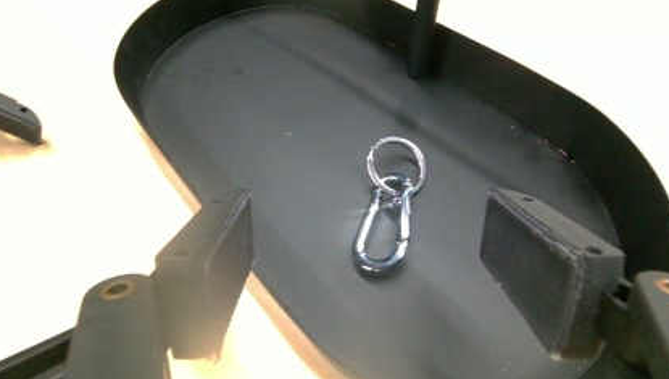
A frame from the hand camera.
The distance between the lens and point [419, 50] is 19.7 cm.
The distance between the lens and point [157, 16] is 22.7 cm.
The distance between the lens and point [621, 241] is 14.5 cm.
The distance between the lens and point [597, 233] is 14.9 cm.
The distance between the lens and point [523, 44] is 22.9 cm.
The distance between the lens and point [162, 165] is 18.8 cm.
